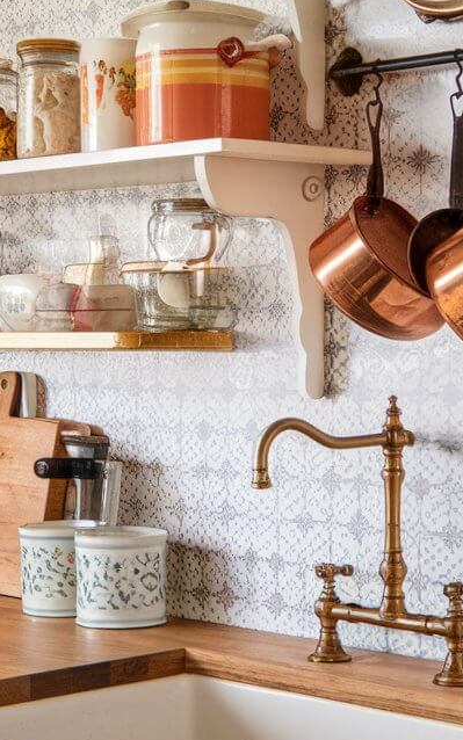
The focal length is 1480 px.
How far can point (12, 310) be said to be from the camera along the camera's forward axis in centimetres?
233

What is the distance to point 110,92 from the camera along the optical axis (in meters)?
2.08

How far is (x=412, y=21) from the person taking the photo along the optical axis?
1974 millimetres

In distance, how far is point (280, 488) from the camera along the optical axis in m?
2.15

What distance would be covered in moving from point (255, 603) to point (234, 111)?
2.37 feet

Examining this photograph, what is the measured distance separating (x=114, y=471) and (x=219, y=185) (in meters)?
0.60

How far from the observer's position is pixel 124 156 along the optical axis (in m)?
1.98

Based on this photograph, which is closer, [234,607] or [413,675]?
[413,675]

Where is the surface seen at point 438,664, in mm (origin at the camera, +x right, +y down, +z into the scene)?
(268, 383, 1935)

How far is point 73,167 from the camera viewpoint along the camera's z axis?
208 centimetres

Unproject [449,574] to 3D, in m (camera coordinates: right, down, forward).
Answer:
(0.28, 0.27, 1.93)

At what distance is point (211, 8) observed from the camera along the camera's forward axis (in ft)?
6.38

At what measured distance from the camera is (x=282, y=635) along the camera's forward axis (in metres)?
2.13

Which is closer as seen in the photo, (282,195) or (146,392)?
(282,195)

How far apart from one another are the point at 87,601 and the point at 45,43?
825 mm

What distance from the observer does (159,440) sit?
7.64 ft

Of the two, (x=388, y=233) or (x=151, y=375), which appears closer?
(x=388, y=233)

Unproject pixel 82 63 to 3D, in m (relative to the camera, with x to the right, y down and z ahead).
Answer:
(-0.21, -0.44, 2.12)

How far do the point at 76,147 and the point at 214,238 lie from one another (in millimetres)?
249

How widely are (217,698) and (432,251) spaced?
672mm

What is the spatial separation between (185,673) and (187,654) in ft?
0.09
